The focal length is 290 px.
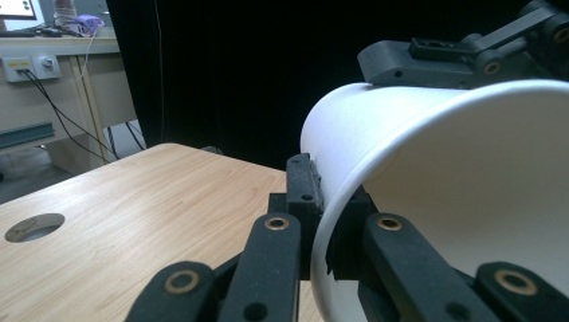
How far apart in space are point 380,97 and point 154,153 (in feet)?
1.54

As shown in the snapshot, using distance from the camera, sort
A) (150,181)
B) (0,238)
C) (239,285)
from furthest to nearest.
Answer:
(150,181) > (0,238) > (239,285)

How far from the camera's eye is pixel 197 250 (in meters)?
0.28

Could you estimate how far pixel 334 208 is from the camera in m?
0.08

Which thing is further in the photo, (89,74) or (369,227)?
(89,74)

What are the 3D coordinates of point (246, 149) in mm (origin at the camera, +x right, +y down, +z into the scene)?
(-170, -51, 1283)

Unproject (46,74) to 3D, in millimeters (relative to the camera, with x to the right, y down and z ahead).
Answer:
(-952, -346, 1152)

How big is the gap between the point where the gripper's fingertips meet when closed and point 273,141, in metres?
1.08

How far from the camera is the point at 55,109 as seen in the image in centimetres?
122.2

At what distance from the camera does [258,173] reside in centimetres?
43.1

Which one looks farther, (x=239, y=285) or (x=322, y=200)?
(x=322, y=200)

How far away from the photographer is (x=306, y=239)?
0.265 feet

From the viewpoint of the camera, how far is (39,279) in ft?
0.81

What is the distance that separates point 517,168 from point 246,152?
3.949ft

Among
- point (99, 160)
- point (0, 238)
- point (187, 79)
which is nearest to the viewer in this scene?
point (0, 238)

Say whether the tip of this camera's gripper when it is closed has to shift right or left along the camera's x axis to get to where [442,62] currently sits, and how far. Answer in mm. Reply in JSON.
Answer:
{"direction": "right", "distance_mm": 55}

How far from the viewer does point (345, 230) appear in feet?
0.26

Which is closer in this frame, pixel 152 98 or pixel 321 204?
pixel 321 204

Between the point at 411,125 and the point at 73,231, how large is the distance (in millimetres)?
357

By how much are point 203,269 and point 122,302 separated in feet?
0.72

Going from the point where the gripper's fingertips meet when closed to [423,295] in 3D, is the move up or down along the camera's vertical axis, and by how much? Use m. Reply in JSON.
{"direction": "down", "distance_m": 0.016}

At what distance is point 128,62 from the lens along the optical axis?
3.969 feet

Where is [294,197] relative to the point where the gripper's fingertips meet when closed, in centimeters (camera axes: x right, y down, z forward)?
(-0.7, 0.3, -3.2)

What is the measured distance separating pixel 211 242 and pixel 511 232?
0.807 ft

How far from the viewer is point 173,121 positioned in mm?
1344

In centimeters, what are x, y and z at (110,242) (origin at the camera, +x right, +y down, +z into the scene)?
(-17.6, 8.2, 29.2)

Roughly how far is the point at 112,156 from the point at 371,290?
1.74 m
